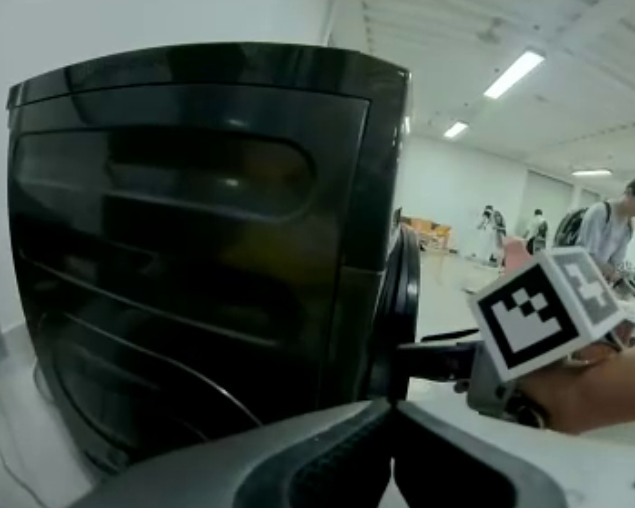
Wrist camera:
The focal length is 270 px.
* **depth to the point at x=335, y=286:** 7 inches
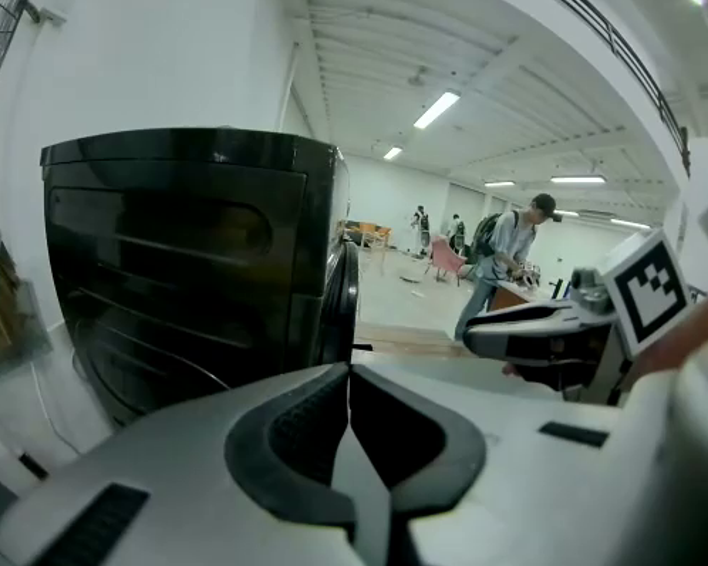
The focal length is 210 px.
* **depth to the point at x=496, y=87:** 67 inches
